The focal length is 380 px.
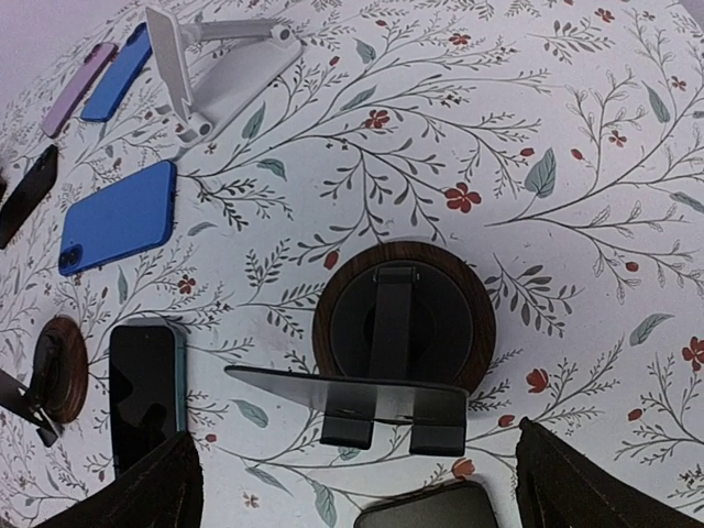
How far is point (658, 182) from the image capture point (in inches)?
6.59

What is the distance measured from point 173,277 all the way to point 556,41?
315 millimetres

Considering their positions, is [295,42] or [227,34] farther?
[295,42]

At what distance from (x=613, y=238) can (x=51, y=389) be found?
41.7 centimetres

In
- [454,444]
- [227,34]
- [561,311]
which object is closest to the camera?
[454,444]

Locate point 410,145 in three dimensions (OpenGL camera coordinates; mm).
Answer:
(34, 69, -214)

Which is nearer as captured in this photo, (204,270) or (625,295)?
(625,295)

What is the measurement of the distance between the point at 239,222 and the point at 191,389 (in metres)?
0.111

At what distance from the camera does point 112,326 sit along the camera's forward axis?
242 millimetres

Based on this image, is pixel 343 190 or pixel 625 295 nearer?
pixel 625 295

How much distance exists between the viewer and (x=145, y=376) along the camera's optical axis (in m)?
0.211

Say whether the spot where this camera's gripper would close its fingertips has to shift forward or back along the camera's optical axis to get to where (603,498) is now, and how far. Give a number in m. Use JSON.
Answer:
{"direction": "back", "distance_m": 0.041}

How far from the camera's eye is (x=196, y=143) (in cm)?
24.6

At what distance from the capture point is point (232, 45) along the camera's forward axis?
0.944 ft

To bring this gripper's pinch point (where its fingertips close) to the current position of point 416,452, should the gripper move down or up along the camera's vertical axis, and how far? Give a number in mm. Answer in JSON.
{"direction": "down", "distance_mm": 32}

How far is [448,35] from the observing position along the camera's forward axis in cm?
23.0

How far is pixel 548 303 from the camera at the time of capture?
172 millimetres

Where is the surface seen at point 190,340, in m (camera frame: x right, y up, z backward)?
(-0.103, -0.050, -0.220)

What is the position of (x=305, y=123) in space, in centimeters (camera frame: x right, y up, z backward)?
(-3.2, 9.2, -23.9)

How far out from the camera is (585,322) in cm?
16.4

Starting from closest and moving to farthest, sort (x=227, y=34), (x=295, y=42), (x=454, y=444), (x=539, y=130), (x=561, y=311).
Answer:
(x=454, y=444) → (x=561, y=311) → (x=539, y=130) → (x=227, y=34) → (x=295, y=42)

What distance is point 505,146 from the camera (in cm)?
19.8

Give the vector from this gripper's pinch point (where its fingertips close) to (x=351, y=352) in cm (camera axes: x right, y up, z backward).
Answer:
(-0.2, 0.8, -8.6)

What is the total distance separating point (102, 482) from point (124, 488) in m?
0.243

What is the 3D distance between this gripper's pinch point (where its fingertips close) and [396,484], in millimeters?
98

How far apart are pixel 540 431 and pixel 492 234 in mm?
123

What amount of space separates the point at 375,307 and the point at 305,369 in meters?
0.053
